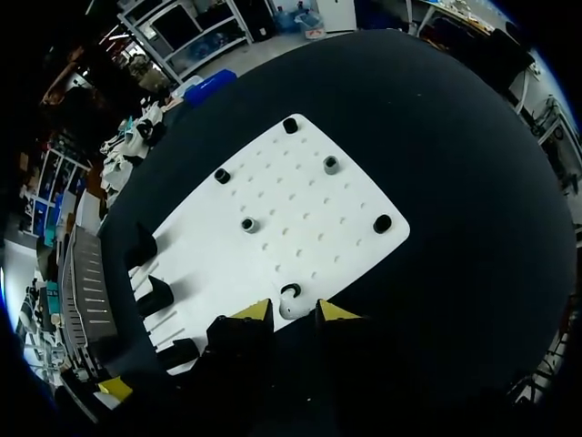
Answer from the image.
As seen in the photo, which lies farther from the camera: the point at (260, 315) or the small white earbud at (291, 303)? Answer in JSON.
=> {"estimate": "small white earbud at (291, 303)"}
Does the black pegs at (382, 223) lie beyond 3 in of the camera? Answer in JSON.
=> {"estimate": true}
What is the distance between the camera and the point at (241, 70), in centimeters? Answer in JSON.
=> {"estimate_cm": 150.5}
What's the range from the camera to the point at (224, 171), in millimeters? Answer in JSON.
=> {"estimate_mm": 162}
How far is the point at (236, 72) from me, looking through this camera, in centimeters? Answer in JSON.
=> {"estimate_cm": 150.9}
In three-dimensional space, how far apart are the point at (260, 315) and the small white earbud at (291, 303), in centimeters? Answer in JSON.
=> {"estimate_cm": 4.3}
